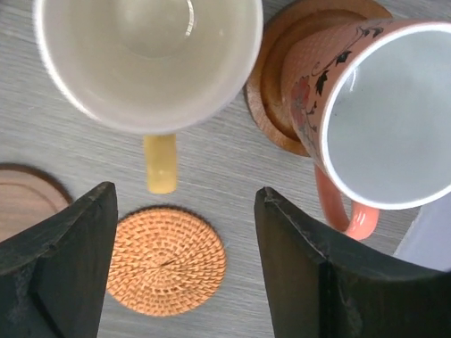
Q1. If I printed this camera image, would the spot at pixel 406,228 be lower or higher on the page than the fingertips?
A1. Lower

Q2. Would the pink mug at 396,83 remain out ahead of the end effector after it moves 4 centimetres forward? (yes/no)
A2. Yes

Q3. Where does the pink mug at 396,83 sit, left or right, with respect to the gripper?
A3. Right

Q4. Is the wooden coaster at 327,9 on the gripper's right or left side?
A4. Right

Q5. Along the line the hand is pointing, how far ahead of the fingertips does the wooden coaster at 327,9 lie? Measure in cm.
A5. 13.6 centimetres

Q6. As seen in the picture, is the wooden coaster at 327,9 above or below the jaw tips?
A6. Above

